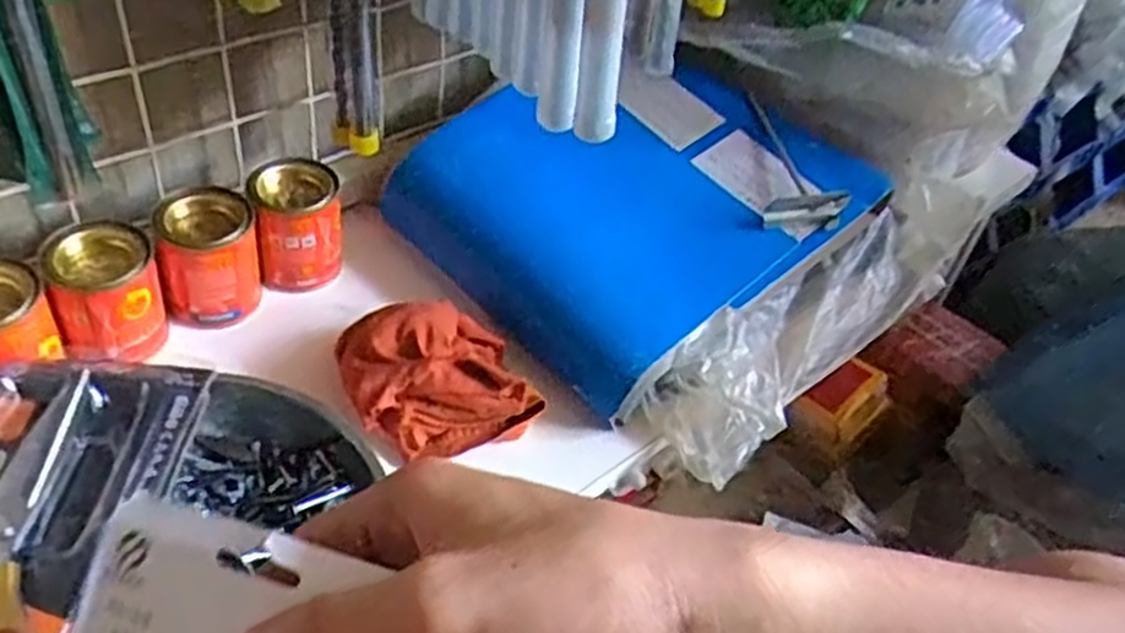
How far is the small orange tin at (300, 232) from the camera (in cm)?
57.7
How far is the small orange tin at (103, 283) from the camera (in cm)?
50.6
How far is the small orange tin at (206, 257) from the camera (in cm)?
54.4
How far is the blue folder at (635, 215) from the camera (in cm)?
62.7
